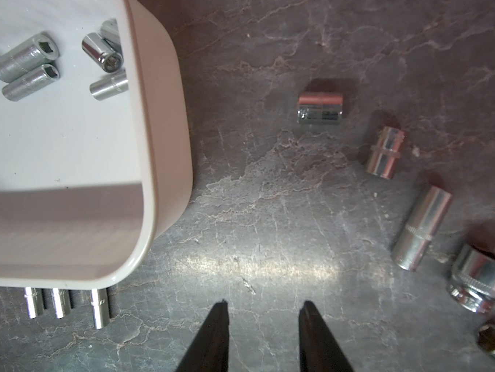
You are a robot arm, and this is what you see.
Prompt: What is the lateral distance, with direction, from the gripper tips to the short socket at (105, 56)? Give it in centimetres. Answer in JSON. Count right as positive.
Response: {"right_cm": -10.6}

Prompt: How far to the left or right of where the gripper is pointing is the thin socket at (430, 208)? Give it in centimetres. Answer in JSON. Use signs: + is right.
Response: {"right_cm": 9.4}

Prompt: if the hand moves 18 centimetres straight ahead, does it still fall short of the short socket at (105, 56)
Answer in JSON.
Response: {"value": false}

